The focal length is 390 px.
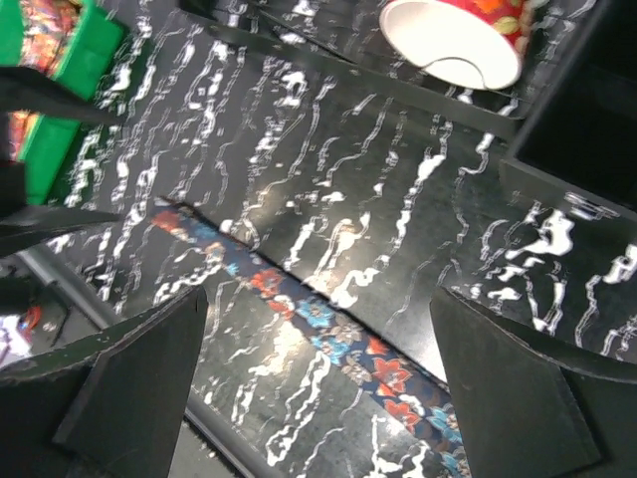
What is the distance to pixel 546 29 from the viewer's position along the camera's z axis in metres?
0.34

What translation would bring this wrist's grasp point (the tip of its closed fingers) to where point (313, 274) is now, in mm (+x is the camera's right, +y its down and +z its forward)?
(-8, 14, 269)

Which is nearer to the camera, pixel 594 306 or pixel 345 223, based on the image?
pixel 594 306

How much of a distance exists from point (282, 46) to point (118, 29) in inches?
14.04

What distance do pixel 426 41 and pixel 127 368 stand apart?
0.33 m

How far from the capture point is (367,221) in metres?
0.40

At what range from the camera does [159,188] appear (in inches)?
20.73

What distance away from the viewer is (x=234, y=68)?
19.22 inches

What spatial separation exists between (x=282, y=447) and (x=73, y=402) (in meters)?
0.40

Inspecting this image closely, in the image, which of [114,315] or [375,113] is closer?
[375,113]

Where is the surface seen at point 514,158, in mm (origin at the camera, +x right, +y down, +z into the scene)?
(136, -60, 274)

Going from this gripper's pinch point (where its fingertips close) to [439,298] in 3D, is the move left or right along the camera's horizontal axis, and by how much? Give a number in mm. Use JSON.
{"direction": "right", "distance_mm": 44}

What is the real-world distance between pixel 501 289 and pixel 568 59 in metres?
0.18

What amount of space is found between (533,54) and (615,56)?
66 millimetres

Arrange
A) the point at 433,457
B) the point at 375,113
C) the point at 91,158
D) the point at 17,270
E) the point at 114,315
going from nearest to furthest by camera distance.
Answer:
the point at 433,457, the point at 375,113, the point at 114,315, the point at 91,158, the point at 17,270

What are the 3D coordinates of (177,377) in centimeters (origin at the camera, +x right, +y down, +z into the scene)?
(-4.4, 4.1, 11.9)

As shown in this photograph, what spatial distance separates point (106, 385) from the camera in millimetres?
80

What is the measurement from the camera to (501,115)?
279 millimetres

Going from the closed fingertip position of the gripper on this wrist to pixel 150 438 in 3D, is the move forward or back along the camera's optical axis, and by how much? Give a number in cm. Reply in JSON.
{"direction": "back", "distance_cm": 4.9}

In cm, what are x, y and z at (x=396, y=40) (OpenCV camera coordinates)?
(6.5, -17.7, 33.7)

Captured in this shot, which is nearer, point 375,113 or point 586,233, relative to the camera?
point 586,233

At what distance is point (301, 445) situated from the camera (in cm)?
40.8

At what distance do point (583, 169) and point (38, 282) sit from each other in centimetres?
73.9

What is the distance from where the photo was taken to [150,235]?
526 mm

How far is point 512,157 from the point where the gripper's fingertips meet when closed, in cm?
20.2

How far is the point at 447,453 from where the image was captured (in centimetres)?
34.3

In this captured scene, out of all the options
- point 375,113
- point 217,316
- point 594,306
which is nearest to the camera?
point 594,306
